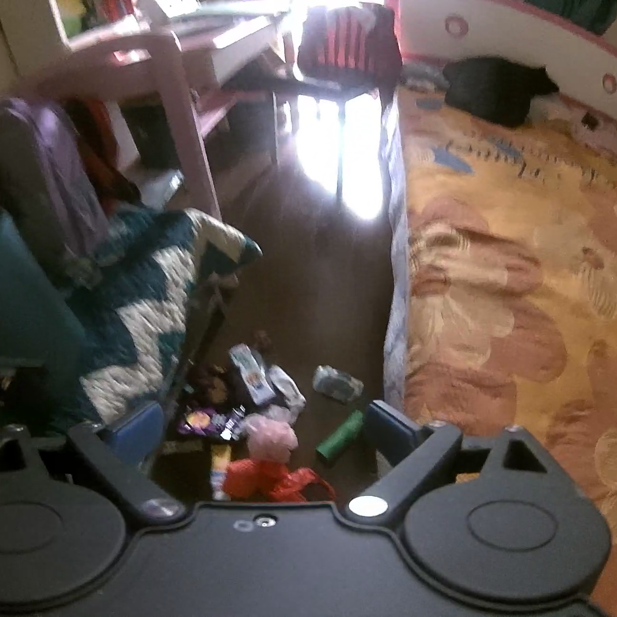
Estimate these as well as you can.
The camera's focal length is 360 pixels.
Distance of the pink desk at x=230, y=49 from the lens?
586 mm

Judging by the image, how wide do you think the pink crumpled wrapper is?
109 mm

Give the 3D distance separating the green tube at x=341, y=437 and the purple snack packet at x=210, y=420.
308 mm

